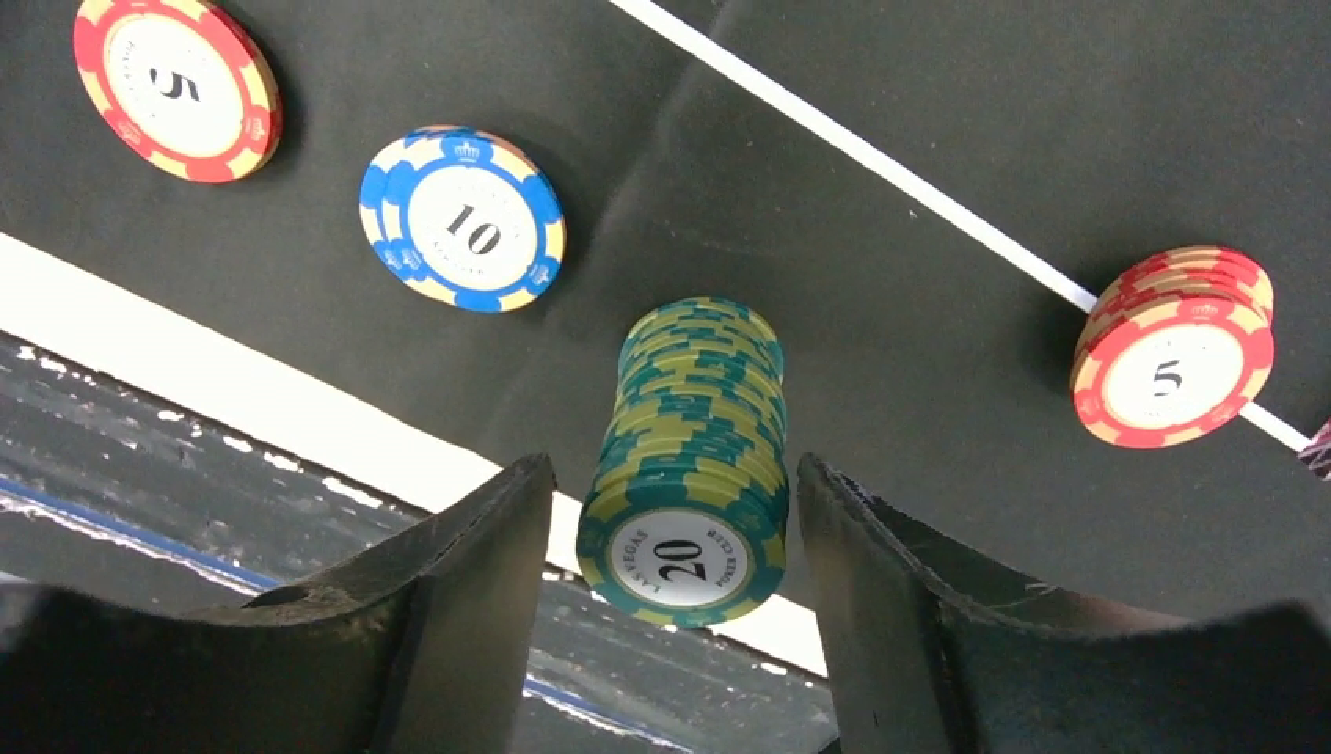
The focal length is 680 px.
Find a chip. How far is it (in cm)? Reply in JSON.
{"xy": [173, 66], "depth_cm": 13.9}
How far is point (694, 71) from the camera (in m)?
0.141
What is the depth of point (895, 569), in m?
0.087
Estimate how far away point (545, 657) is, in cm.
25.5
